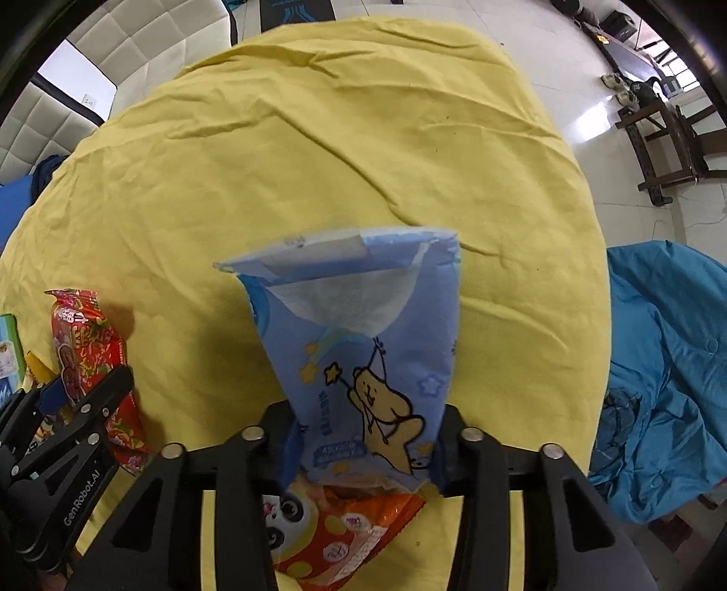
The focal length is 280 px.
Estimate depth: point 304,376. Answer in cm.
7.8
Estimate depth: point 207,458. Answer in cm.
6.6
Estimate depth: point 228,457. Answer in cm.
6.4
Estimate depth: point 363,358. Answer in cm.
7.4
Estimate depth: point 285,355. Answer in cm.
7.4
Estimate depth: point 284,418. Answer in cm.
8.6
